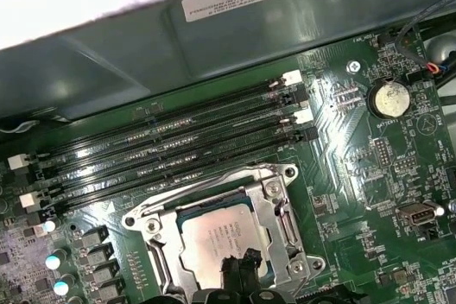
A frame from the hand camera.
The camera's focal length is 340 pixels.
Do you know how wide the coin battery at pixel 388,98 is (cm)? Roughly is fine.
2
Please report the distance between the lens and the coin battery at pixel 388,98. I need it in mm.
191
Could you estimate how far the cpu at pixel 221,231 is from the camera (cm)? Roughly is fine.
19
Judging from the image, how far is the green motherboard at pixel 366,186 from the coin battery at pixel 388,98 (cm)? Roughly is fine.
5
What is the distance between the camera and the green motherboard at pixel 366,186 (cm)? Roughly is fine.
20
